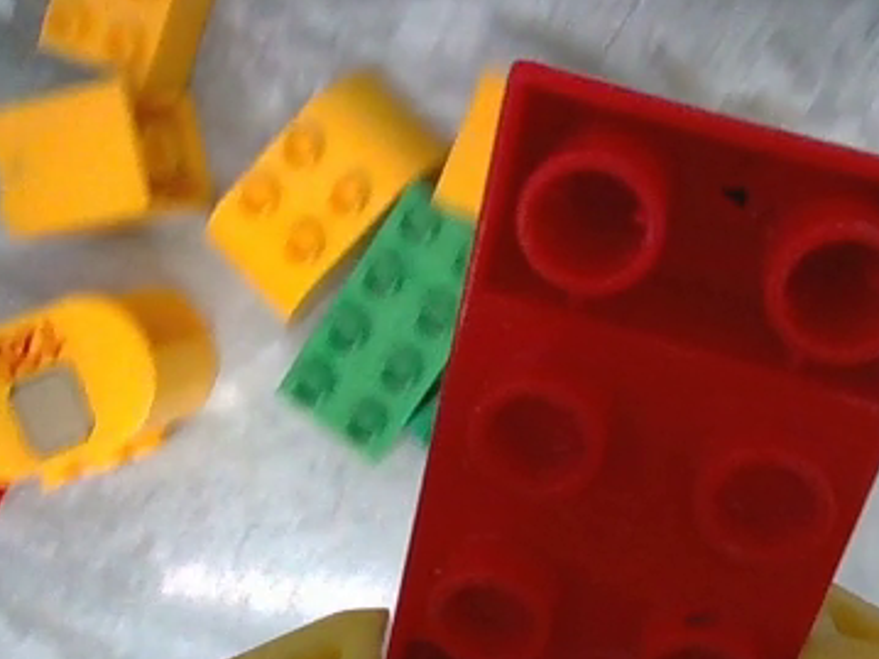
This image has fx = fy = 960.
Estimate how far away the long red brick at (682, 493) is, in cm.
7.2
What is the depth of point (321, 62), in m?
0.249
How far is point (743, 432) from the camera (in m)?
0.068
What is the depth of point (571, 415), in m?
0.067
